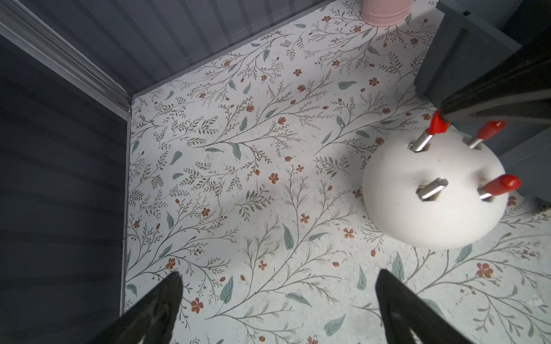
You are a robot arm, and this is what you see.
how much distance between gripper fingers and the white dome seen at x=416, y=213
a) 5.7 inches b) 8.4 inches c) 3.9 inches
a) 5.7 inches
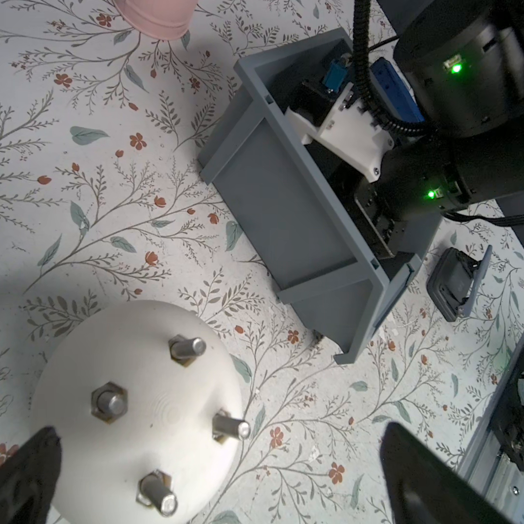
how much distance between gripper fingers and the white dome seen at x=83, y=370
a) 9.4 inches b) 5.6 inches c) 3.3 inches d) 2.0 inches
c) 3.3 inches
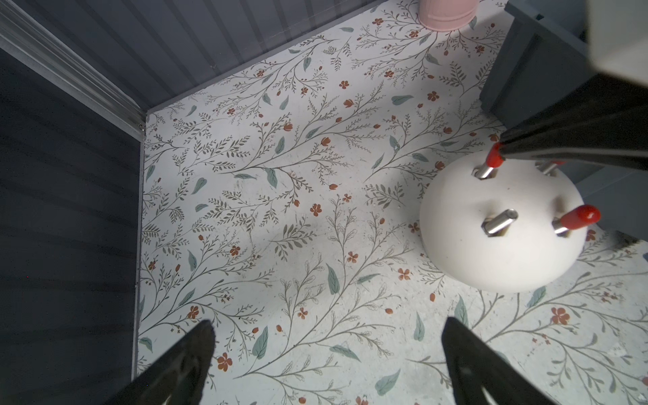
how much distance between gripper fingers and the dome seen at x=501, y=259
a) 5.8 inches b) 11.3 inches c) 22.0 inches
a) 5.8 inches
